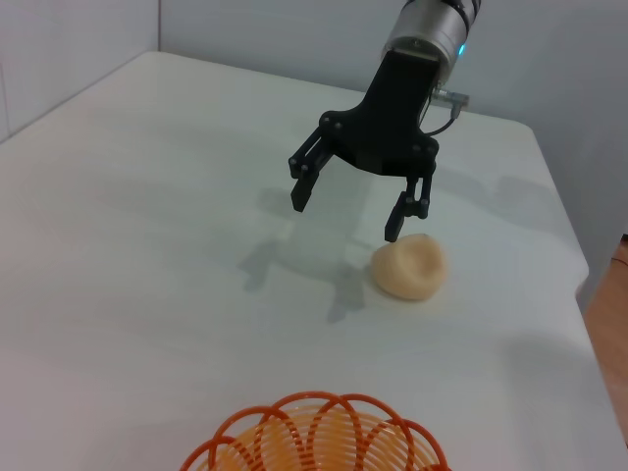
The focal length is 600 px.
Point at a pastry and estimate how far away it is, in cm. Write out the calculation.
Location: (409, 268)
Opposite edges: (370, 267), (446, 267)
Size in the image = 446 - 370 = 76 px
Physical size ≈ 6.6 cm
Depth = focal length × physical size / size in the image = 600 × 6.6 / 76 = 52.1 cm
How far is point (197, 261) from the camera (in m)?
0.508
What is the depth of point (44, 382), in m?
0.388
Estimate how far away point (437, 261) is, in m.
0.490
